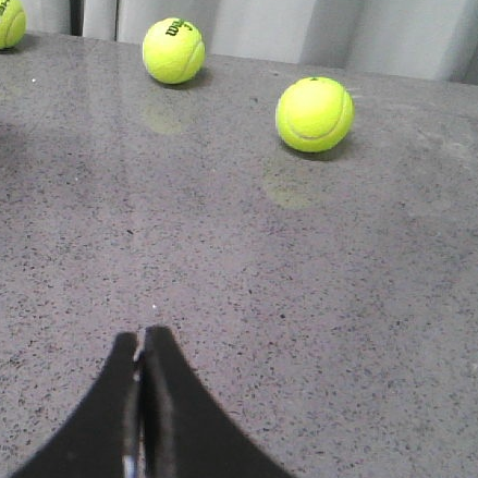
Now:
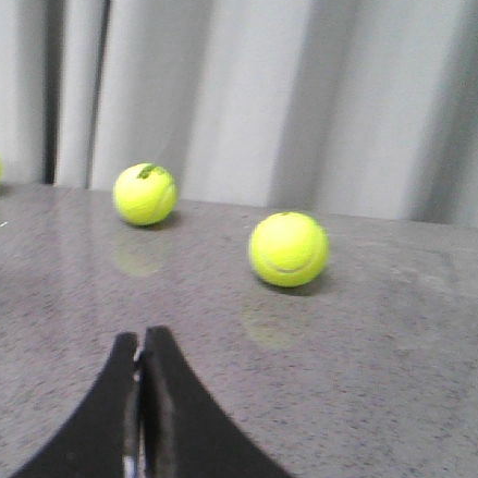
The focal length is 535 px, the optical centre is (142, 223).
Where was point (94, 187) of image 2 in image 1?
[122, 40]
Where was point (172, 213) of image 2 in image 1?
[201, 71]
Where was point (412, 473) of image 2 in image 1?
[398, 325]
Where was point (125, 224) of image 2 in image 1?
[154, 82]
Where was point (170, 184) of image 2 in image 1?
[198, 42]
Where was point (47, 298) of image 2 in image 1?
[80, 159]
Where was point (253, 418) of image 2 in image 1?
[263, 274]
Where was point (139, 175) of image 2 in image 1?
[168, 32]
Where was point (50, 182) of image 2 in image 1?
[77, 33]
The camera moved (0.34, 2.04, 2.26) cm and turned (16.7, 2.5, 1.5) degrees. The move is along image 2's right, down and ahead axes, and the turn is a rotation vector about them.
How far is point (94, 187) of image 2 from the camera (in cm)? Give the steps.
Same point in image 1: (122, 40)
Lens distortion: small
Corrected for the turn = (122, 40) rotated by (-16.7, -2.5, -1.5) degrees = (98, 203)
Parallax in y = 203 - 187 = 16 px
Pixels from centre = 203 - 223 = -20 px
Depth = (focal length * move down - pixels from centre * move ahead) / parallax = (535 * 2.04 - (-20) * 2.26) / 16 = (1091.4 - (-45.2)) / 16 = 1136.6 / 16 = 71.0 cm
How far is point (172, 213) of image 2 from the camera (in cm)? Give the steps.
Same point in image 1: (201, 71)
Lens distortion: small
Corrected for the turn = (201, 71) rotated by (-16.7, -2.5, -1.5) degrees = (174, 230)
Parallax in y = 230 - 213 = 17 px
Pixels from centre = 230 - 223 = 7 px
Depth = (focal length * move down - pixels from centre * move ahead) / parallax = (535 * 2.04 - 7 * 2.26) / 17 = (1091.4 - 15.82) / 17 = 1075.58 / 17 = 63.3 cm
